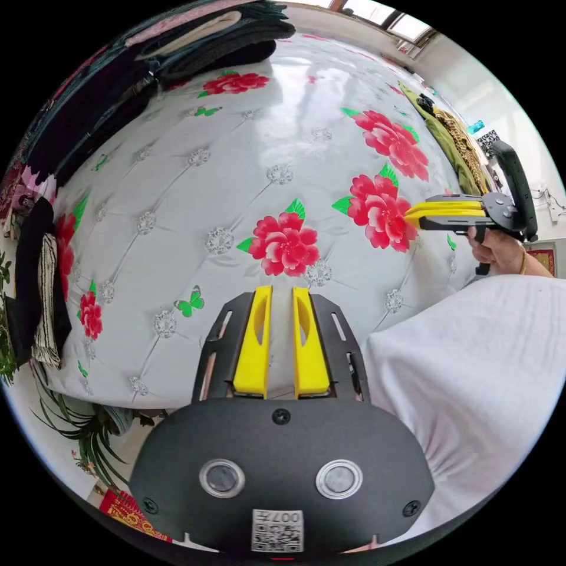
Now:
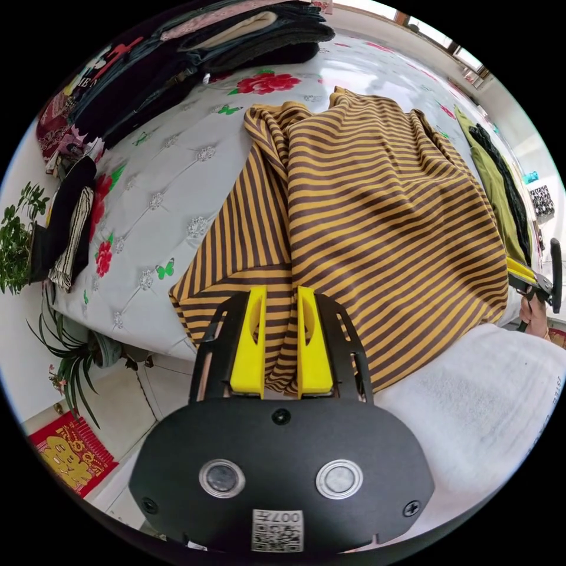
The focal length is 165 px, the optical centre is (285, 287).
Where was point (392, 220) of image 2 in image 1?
moved
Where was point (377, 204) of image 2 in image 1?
moved
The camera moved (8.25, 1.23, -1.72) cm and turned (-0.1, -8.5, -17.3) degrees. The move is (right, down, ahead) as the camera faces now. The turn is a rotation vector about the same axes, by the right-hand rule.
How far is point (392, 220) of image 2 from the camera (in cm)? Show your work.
Match in image 1: it moved, so can't triangulate
Depth ≈ 14.7 cm
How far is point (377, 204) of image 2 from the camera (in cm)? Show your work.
Match in image 1: it moved, so can't triangulate
Depth ≈ 14.6 cm
